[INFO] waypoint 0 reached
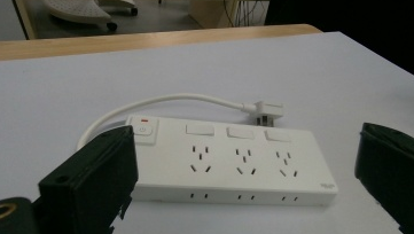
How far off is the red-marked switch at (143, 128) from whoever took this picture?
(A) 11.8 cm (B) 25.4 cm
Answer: B
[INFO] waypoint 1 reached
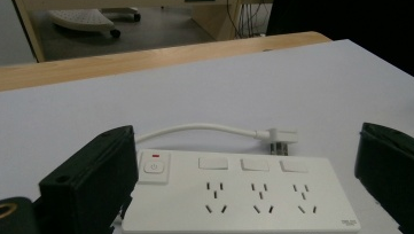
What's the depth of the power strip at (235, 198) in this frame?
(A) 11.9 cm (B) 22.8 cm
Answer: B
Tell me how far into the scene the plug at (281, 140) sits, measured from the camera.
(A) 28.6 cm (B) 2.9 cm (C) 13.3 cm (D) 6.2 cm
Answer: A
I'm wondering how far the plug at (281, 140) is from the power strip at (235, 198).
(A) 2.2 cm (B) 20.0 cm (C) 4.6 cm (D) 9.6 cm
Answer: D
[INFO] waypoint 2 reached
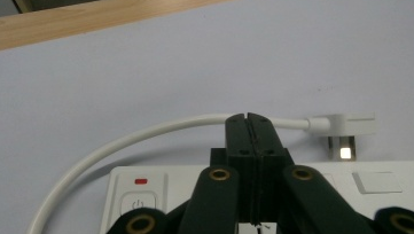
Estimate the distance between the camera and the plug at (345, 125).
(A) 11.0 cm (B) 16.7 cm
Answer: B
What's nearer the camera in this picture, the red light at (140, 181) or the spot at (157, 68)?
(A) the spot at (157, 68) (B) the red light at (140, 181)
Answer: B
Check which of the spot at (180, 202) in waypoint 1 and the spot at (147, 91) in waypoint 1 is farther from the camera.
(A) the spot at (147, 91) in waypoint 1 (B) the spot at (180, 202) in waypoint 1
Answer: A
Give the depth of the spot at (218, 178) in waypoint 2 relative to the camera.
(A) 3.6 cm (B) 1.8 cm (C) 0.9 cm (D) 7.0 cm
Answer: D
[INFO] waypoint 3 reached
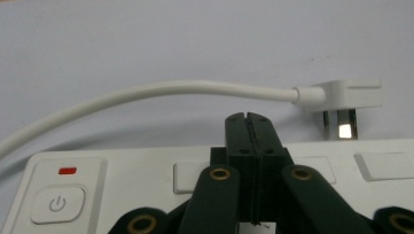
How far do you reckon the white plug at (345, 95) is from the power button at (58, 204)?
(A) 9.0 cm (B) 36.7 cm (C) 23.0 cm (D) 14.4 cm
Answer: D
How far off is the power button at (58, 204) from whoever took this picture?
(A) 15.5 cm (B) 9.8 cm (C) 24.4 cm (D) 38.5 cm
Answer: B
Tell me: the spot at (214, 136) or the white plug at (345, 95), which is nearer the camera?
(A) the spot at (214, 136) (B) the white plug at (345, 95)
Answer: B
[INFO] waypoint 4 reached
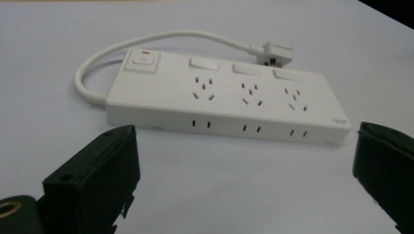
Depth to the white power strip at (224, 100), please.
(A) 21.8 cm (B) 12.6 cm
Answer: A
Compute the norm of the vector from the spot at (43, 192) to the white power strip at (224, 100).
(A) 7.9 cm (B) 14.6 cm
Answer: B
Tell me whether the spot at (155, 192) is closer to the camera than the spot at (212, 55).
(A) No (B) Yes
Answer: B
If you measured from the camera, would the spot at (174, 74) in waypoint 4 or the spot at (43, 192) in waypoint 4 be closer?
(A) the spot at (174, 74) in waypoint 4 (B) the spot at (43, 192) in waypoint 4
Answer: B
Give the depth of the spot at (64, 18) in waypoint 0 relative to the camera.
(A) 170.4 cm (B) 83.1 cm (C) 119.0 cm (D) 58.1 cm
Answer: A
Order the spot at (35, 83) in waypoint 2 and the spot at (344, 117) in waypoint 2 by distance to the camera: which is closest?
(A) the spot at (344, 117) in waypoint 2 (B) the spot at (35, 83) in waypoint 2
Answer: A
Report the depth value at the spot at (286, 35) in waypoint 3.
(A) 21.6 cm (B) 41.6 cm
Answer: A
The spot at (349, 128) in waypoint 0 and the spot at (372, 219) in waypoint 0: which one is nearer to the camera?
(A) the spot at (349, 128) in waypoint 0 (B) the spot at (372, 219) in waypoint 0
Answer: B
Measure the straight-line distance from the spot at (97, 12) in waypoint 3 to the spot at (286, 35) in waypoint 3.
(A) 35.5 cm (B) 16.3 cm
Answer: B
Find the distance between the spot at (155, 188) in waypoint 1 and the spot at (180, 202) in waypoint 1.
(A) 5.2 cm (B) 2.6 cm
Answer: B
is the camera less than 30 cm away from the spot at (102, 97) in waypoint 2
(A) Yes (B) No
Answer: A
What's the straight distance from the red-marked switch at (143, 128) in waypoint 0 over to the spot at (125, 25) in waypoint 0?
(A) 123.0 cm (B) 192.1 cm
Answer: B
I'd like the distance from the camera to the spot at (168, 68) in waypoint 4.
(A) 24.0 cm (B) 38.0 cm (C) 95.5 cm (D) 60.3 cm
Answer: A
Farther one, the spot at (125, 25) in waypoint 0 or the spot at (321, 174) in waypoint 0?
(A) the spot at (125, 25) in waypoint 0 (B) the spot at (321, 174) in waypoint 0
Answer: A
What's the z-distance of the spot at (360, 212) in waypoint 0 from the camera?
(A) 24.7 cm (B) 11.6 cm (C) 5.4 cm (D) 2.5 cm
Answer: A
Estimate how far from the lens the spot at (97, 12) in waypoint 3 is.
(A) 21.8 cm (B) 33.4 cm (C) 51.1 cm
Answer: A
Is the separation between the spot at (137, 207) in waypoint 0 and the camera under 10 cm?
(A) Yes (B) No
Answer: B
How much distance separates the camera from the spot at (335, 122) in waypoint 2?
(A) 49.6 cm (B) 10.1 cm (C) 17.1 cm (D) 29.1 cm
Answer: C
